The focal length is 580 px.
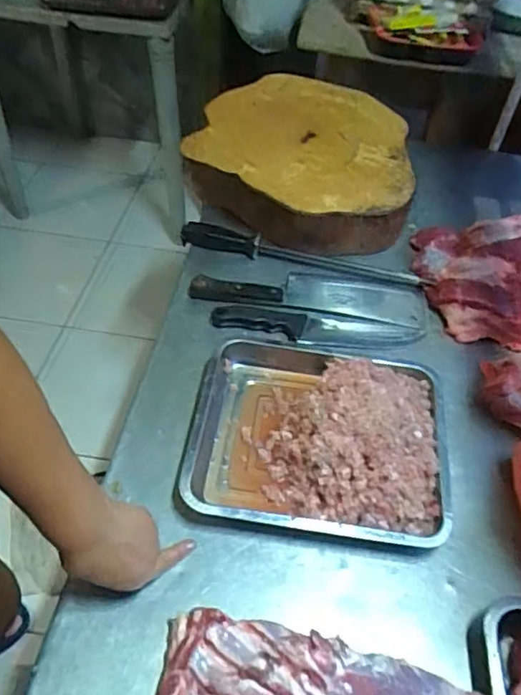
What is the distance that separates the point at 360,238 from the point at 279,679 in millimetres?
652

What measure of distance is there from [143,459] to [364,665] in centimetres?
32.9

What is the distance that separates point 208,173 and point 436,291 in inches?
16.72

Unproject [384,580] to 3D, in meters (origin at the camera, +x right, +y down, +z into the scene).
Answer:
(0.135, 0.254, 0.628)

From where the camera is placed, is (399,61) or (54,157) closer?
(399,61)

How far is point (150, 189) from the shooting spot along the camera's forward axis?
7.029ft

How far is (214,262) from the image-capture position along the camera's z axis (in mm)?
950

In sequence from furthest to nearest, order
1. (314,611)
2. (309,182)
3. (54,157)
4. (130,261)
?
(54,157) → (130,261) → (309,182) → (314,611)

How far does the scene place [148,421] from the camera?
732mm

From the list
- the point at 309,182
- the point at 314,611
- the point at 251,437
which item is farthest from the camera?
the point at 309,182

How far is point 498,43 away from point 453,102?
0.610 feet

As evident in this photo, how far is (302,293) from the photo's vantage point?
893 millimetres

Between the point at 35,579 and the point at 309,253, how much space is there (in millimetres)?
888

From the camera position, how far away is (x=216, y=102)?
1.057 m

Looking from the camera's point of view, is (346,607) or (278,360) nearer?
(346,607)

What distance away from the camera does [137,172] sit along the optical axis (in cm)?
213.6

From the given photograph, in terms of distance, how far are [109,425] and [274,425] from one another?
3.337ft

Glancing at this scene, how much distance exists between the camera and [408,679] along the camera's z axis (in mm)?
526

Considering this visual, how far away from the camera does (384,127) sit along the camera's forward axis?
3.367ft

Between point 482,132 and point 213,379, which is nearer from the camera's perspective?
point 213,379

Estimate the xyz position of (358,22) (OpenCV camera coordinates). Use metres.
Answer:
(0.208, -0.687, 1.199)

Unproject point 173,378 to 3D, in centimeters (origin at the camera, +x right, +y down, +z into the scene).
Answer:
(-11.8, 4.2, 78.5)

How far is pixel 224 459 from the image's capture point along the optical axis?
70.6cm
